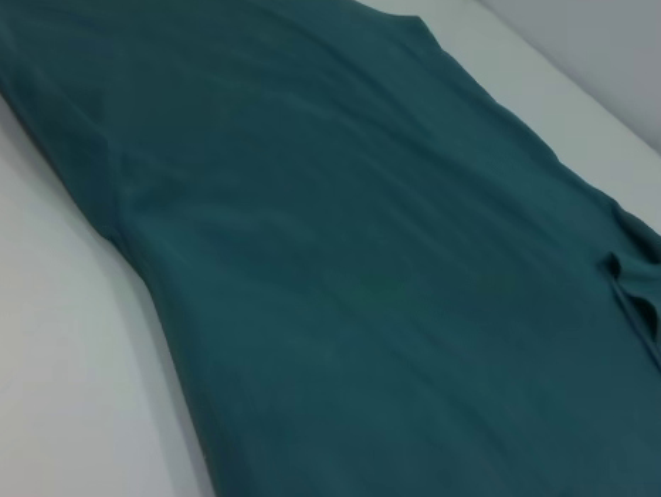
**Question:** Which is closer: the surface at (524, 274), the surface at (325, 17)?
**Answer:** the surface at (524, 274)

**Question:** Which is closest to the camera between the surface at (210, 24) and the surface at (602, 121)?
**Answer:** the surface at (210, 24)

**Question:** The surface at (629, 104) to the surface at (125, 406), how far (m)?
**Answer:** 0.989 metres

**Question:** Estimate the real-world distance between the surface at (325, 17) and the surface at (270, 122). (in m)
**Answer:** 0.275 metres

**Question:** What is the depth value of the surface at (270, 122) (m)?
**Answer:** 0.478 metres

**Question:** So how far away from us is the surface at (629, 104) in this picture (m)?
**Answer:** 1.107 metres

